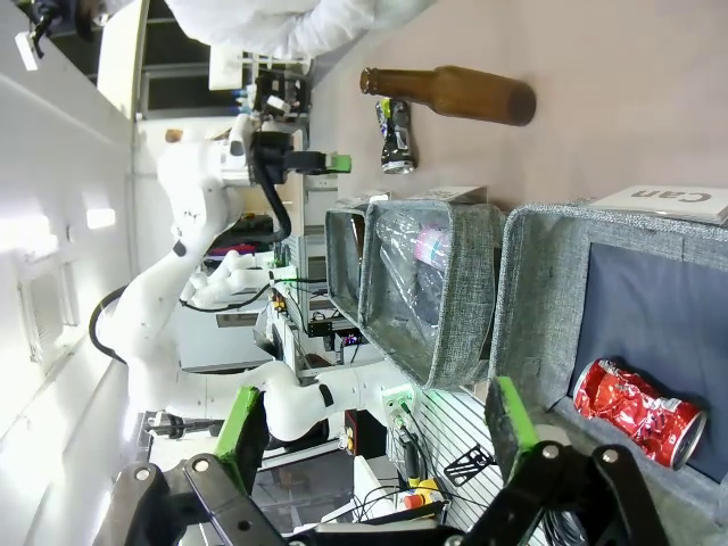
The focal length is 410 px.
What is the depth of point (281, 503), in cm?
364.4
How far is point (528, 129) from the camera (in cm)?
41.9
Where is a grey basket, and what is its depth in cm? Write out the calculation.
Pixel: (456, 363)
Edge pixels: (420, 384), (436, 201)
Span in the image = sqrt((436 - 420)^2 + (384 - 201)^2) = 184 px
Actual span: about 22.1 cm
Distance from the camera = focal length * actual span / span in the image = 410 * 22.1 / 184 = 49.2 cm
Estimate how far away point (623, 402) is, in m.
0.281
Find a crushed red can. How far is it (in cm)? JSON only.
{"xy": [663, 425], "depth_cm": 23.8}
